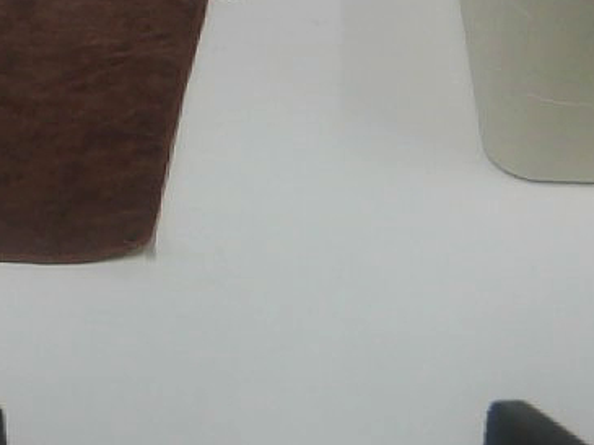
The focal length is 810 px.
Q1. Which is the more distant of the surface at <560, 434> and the surface at <152, 261>?
A. the surface at <560, 434>
B. the surface at <152, 261>
A1. B.

Q2. Which is the more distant of the surface at <262, 116> and the surface at <212, 268>?
A. the surface at <262, 116>
B. the surface at <212, 268>
A2. A.

Q3. Say the depth of the surface at <518, 77>.
A. 44.0 centimeters
B. 143.9 centimeters
C. 79.5 centimeters
A3. A.

Q4. I need to know if the surface at <197, 326> is closer than 100 centimeters to the camera.
A. No
B. Yes
A4. B.

Q5. If you stretched a string from the surface at <197, 326> straight to the surface at <262, 116>, how long would it be?
A. 16.3 centimeters
B. 10.4 centimeters
C. 39.8 centimeters
D. 25.4 centimeters
A5. A.

Q6. For this image, determine the depth of the surface at <433, 235>.
A. 12.6 centimeters
B. 45.7 centimeters
C. 24.0 centimeters
A6. B.

Q7. What's the distance between the surface at <560, 434> and the surface at <433, 235>?
A. 5.6 centimeters
B. 10.4 centimeters
C. 35.4 centimeters
D. 19.2 centimeters
A7. C.

